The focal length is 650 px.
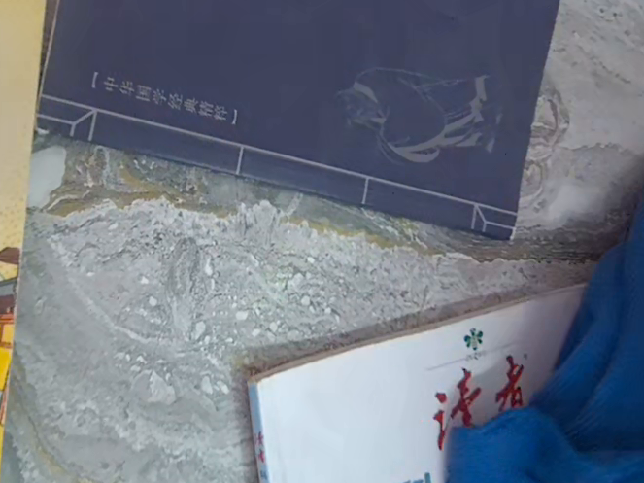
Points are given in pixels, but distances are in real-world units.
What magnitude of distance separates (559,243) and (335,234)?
106 mm

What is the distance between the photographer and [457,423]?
26.3 centimetres

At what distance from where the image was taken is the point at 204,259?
0.709 feet

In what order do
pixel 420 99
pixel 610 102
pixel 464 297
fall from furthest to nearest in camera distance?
pixel 610 102 → pixel 464 297 → pixel 420 99

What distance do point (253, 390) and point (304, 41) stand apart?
11.2cm

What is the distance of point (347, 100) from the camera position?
0.231 meters

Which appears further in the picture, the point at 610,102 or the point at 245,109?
the point at 610,102

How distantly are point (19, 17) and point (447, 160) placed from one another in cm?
15.8

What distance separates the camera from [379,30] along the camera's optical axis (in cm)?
23.5

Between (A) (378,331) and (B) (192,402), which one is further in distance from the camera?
(A) (378,331)

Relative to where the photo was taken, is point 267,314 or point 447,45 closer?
point 267,314

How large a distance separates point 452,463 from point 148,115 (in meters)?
0.161

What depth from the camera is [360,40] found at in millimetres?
232

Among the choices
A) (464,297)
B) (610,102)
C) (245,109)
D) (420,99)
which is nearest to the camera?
(245,109)

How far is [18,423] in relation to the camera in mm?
189

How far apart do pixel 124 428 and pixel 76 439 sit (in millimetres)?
15

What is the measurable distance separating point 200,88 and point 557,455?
6.84 inches

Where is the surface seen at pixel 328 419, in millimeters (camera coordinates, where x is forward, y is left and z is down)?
(237, -1, 56)

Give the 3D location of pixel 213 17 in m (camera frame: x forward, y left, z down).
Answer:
(0.207, 0.036, -0.069)

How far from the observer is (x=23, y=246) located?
189mm

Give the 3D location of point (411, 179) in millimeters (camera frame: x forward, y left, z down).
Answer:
(245, -31, -23)

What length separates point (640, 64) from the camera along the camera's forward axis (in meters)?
0.314

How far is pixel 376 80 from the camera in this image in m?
0.236
